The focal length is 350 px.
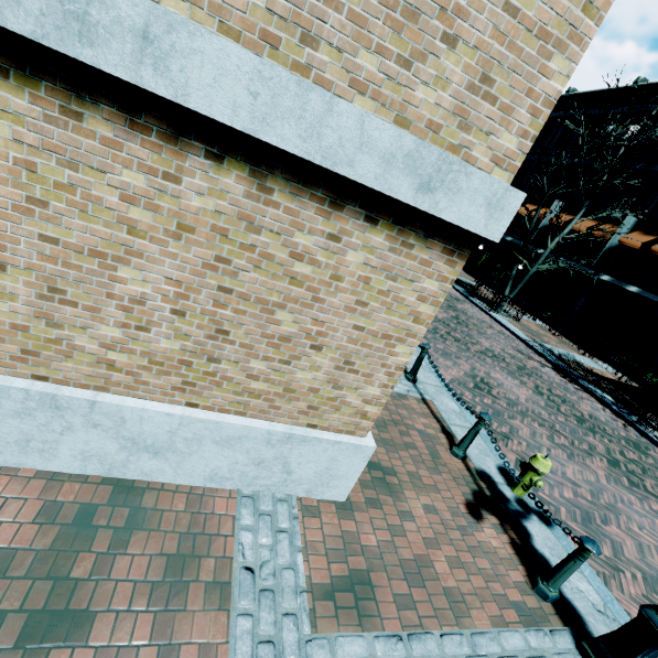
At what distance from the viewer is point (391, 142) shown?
232 centimetres

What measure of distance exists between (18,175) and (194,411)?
2.06 m

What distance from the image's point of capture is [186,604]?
8.60ft

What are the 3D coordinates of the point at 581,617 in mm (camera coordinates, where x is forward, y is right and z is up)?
(3838, 2756, -3157)

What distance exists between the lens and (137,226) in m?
2.38

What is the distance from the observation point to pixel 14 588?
7.67ft

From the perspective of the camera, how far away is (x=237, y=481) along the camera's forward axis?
140 inches

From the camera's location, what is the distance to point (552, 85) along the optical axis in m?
2.43

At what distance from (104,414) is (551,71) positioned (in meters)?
4.19

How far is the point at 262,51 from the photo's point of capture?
206cm

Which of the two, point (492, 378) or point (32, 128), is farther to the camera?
point (492, 378)

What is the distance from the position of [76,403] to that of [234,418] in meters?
1.25

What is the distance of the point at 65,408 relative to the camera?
9.24ft

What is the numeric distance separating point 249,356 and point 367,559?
2372mm

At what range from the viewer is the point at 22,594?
2324mm

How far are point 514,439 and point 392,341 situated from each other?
18.1 feet

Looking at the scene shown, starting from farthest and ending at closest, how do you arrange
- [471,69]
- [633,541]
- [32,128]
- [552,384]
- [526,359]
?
[526,359] → [552,384] → [633,541] → [471,69] → [32,128]

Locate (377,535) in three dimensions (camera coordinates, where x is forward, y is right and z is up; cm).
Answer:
(379, 52, -223)

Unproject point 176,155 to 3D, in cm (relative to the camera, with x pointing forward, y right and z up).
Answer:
(223, -96, 109)

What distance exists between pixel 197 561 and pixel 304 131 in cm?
336

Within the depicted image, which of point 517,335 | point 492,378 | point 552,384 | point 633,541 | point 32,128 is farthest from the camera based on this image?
point 517,335

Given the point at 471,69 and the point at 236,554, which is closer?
the point at 471,69

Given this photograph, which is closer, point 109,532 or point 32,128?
point 32,128
